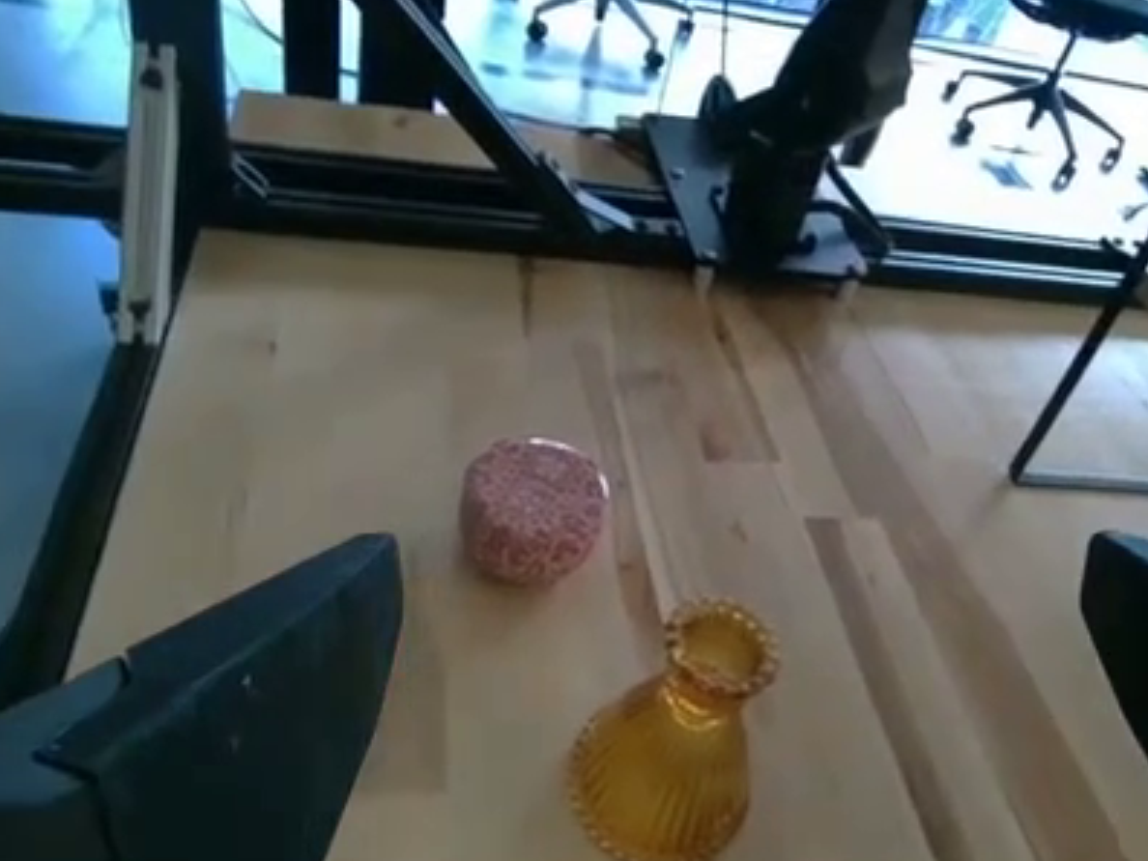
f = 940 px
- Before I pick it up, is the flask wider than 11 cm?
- no
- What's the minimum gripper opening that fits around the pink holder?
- 6.2 cm
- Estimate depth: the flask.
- 32.4 cm
